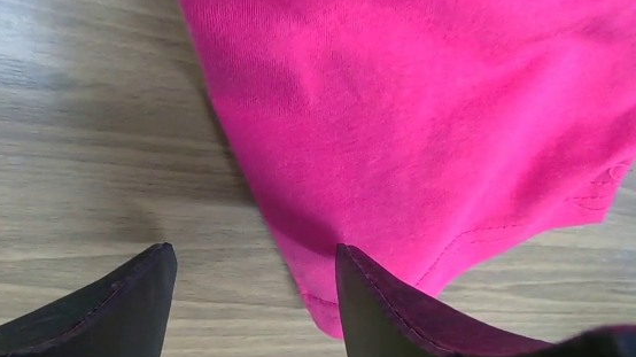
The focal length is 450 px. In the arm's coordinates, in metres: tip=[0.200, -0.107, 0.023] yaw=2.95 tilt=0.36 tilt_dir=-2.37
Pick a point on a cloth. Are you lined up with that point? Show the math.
Cloth: at (423, 82)
Spot straight below the gripper: (246, 224)
Offset right in the picture ~ 0.055 m
Offset up in the picture ~ 0.051 m
Picture right, in the arm's axes = (cos(yaw), sin(yaw)) = (cos(2.95), sin(2.95)) = (-0.982, 0.190)
Picture up, in the arm's axes = (-sin(yaw), cos(yaw)) = (-0.190, -0.982)
Move = offset right * picture right + offset up * picture up = 0.055 * (-0.982, 0.190) + 0.051 * (-0.190, -0.982) = (-0.064, -0.040) m
New position = tip + move = (0.200, -0.107) + (-0.064, -0.040) = (0.136, -0.147) m
Distance to move = sqrt((-0.064)**2 + (-0.040)**2) = 0.075 m
Lined up (within 0.02 m)? 0.075 >= 0.02, so no
